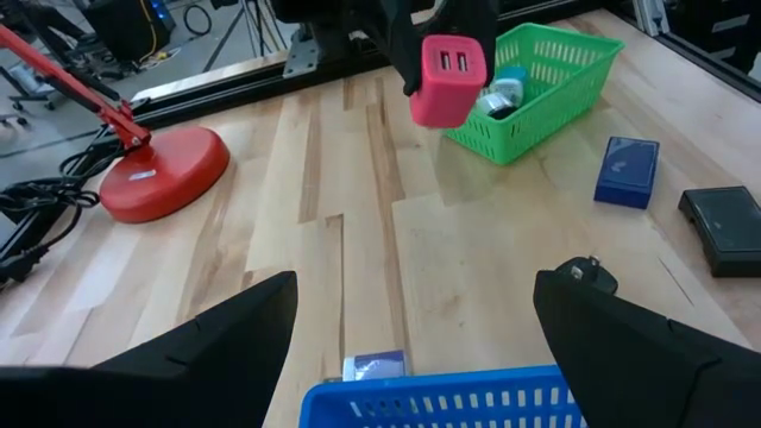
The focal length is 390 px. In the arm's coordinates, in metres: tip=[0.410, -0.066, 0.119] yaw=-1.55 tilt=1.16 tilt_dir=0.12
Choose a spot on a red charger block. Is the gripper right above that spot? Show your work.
Red charger block: pixel (442, 101)
Spot straight below the gripper: (451, 395)
Gap right in the picture: about 0.017 m (measured parallel to the ground, though from here the point appears left of the landing spot)
Gap up in the picture: about 0.112 m
Picture right, in the arm's axes = (cos(yaw), sin(yaw)) = (cos(-1.55), sin(-1.55)) = (0.021, -1.000)
Picture up, in the arm's axes = (-sin(yaw), cos(yaw)) = (1.000, 0.021)
Move = gap right * picture right + gap up * picture up = 0.017 * (0.021, -1.000) + 0.112 * (1.000, 0.021) = (0.112, -0.015) m
Goal = tip + move = (0.410, -0.066) + (0.112, -0.015) = (0.522, -0.081) m
Distance to move = sqrt(0.112^2 + (-0.015)^2) = 0.113 m
Lined up (within 0.02 m)? 0.113 >= 0.02, so no
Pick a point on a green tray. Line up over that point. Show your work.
Green tray: pixel (566, 58)
Spot straight below the gripper: (451, 395)
Gap right in the picture: about 0.151 m
Gap up in the picture: about 0.315 m
Picture right, in the arm's axes = (cos(yaw), sin(yaw)) = (cos(-1.55), sin(-1.55)) = (0.021, -1.000)
Picture up, in the arm's axes = (-sin(yaw), cos(yaw)) = (1.000, 0.021)
Move = gap right * picture right + gap up * picture up = 0.151 * (0.021, -1.000) + 0.315 * (1.000, 0.021) = (0.318, -0.144) m
Goal = tip + move = (0.410, -0.066) + (0.318, -0.144) = (0.728, -0.210) m
Distance to move = sqrt(0.318^2 + (-0.144)^2) = 0.349 m
Lined up before the move (within 0.02 m)? 0.349 >= 0.02, so no
